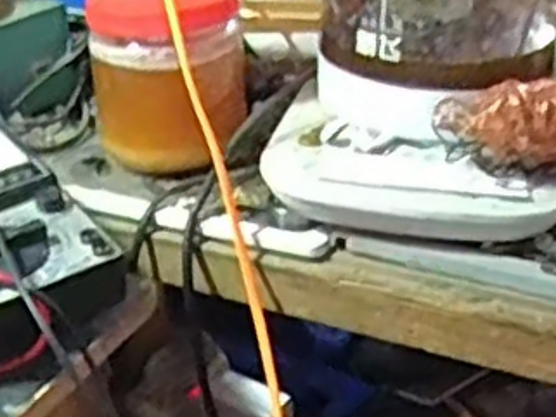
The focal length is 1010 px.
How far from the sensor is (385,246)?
537 millimetres

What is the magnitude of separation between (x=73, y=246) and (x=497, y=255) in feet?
0.708

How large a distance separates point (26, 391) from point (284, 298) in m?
0.153

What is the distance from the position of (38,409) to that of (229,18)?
27.3 cm

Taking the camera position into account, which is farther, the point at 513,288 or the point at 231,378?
the point at 231,378

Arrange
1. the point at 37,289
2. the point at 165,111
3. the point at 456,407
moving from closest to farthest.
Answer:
the point at 37,289 → the point at 165,111 → the point at 456,407

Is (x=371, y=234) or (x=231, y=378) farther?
(x=231, y=378)

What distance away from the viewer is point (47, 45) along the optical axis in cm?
69.2

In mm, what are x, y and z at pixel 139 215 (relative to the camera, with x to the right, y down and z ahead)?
(-81, 4, 584)

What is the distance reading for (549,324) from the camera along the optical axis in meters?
0.492

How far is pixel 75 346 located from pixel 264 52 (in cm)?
29.7

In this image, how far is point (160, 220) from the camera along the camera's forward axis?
57.4 cm

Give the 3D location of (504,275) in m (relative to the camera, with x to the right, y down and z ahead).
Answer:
(0.113, 0.034, 0.516)

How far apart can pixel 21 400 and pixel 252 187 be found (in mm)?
191

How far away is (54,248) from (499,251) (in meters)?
0.227

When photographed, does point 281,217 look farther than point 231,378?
No

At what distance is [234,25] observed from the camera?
0.614 meters

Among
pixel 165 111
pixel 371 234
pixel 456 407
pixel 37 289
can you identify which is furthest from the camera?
pixel 456 407

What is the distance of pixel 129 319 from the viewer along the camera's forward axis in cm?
52.7

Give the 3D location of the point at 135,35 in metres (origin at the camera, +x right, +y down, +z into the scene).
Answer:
(-0.084, -0.103, 0.591)

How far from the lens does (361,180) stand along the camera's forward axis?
0.542 m

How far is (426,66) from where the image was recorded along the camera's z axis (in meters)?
0.563

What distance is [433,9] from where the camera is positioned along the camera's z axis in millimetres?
651
